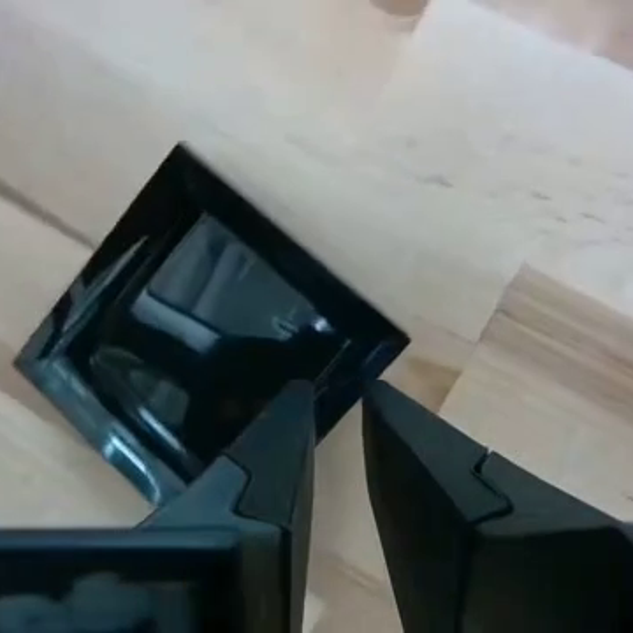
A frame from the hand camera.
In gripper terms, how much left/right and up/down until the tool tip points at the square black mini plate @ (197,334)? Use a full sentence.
The sideways and vertical offset from the gripper's axis to the square black mini plate @ (197,334) is 1.3 inches left and 0.1 inches up.
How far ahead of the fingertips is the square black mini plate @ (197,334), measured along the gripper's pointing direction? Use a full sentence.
The along-axis distance from the fingertips to the square black mini plate @ (197,334) works out to 1.1 inches.
